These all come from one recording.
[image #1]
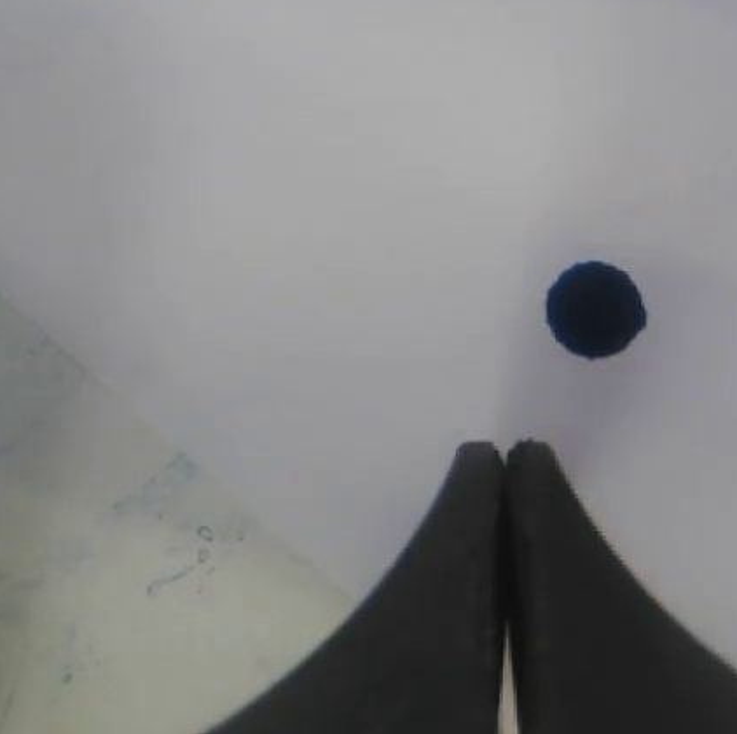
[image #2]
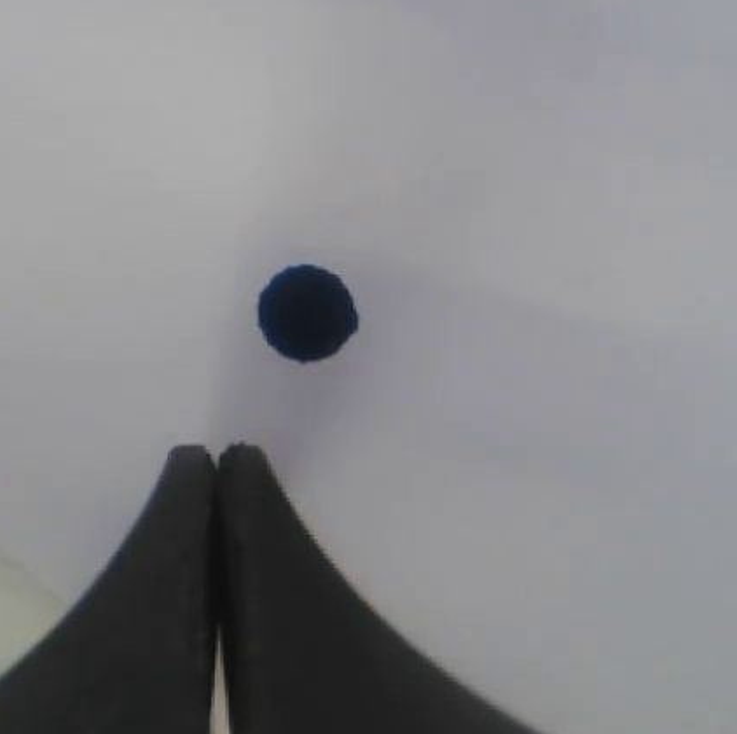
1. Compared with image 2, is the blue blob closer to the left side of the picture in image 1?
no
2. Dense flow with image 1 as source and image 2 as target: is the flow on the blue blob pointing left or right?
left
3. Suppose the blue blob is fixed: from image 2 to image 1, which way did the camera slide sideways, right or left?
left
